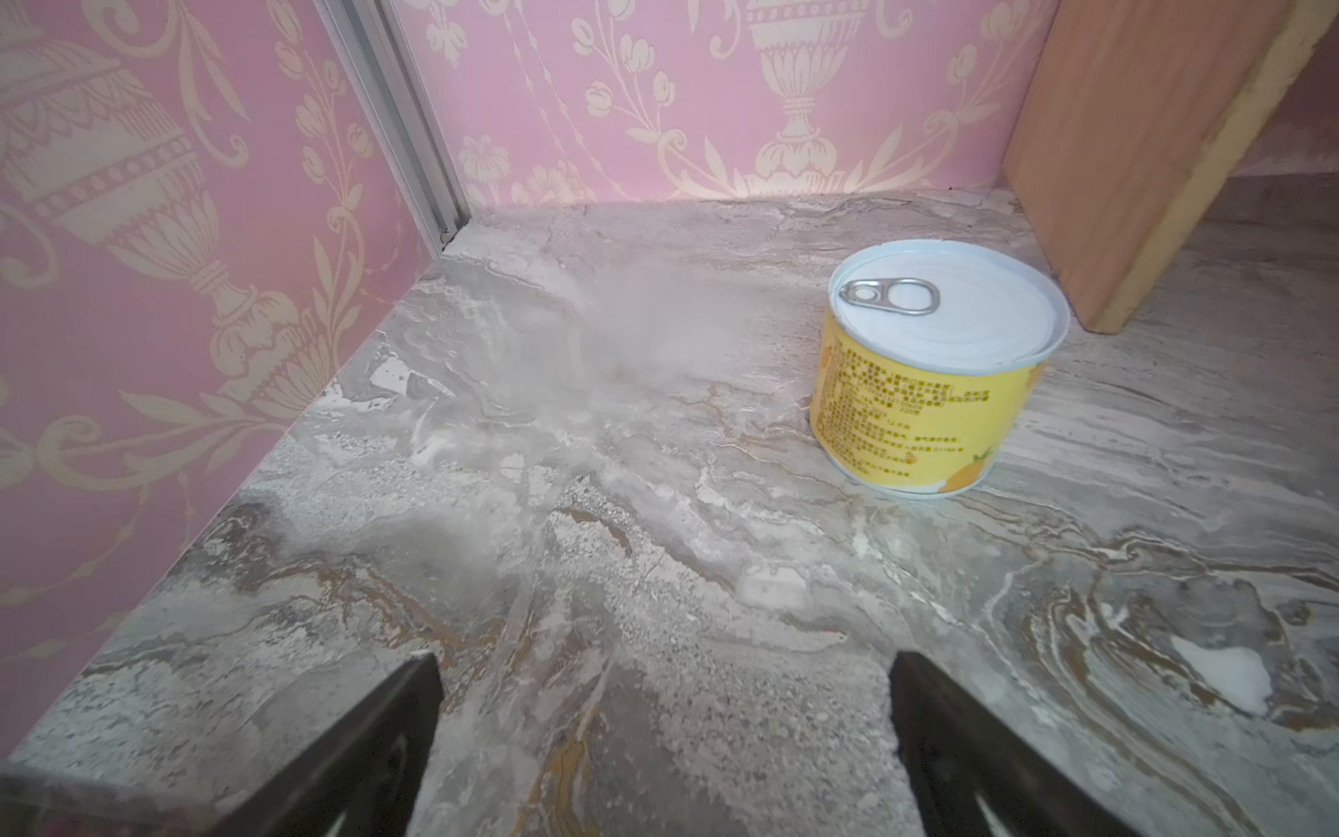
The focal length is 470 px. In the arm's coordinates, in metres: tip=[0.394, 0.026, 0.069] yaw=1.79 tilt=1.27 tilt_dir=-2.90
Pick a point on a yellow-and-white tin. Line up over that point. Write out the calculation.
Yellow-and-white tin: at (946, 326)
Where the gripper would land: (680, 752)
Gap right in the picture ≈ 0.094 m
Gap up in the picture ≈ 0.097 m
Picture right, in the arm's axes = (cos(yaw), sin(yaw)) = (cos(1.79), sin(1.79)) = (-0.217, 0.976)
Picture up, in the arm's axes = (-sin(yaw), cos(yaw)) = (-0.976, -0.217)
Move = gap right × picture right + gap up × picture up = 0.094 × (-0.217, 0.976) + 0.097 × (-0.976, -0.217) = (-0.115, 0.071) m
New position = tip + move = (0.394, 0.026) + (-0.115, 0.071) = (0.279, 0.097) m
Distance to move = √((-0.115)² + 0.071²) = 0.135 m
Lined up to begin with (within 0.02 m)? 0.135 ≥ 0.02, so no
